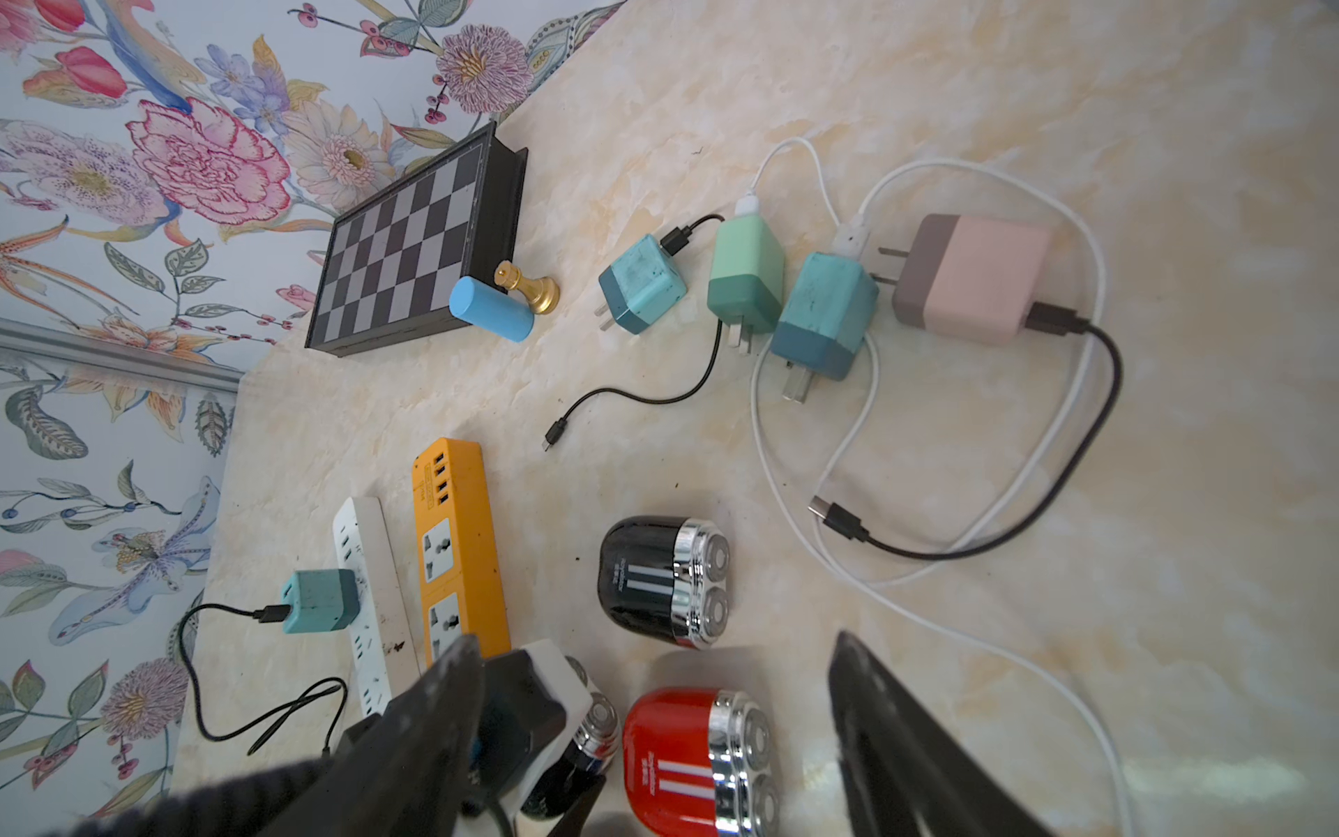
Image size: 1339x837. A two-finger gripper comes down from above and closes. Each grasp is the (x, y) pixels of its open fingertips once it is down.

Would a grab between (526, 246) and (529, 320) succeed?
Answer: Yes

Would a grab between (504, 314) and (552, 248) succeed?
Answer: No

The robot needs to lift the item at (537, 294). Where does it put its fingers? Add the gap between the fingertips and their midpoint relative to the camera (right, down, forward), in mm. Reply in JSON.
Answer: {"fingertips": [[483, 349], [538, 259]], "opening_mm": 79, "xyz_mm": [-110, -69, 358]}

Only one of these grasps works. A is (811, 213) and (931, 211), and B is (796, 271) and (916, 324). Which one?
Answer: B

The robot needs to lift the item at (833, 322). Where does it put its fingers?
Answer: [[755, 377], [922, 264]]

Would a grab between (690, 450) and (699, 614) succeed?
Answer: No

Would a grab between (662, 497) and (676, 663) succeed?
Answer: Yes

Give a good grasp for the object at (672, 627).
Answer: [[672, 497], [676, 662]]

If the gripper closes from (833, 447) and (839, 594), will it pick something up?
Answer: Yes

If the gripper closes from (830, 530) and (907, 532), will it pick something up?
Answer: No

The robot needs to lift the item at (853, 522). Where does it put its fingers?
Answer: [[854, 566], [879, 496]]

